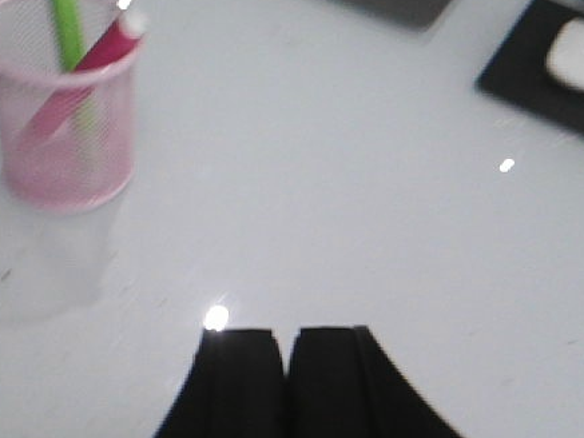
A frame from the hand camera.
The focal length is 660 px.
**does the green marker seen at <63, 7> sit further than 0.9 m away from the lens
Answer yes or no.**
No.

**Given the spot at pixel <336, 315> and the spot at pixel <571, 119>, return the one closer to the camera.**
The spot at pixel <336, 315>.

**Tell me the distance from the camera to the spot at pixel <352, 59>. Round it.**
0.56 m.

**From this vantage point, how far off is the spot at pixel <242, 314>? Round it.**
0.37 m.

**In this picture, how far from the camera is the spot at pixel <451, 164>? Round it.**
0.49 m.

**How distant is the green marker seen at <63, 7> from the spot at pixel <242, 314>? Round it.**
0.20 m.

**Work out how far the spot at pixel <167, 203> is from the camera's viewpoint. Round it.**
0.42 m.

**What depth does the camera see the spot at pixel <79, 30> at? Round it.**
0.39 m.

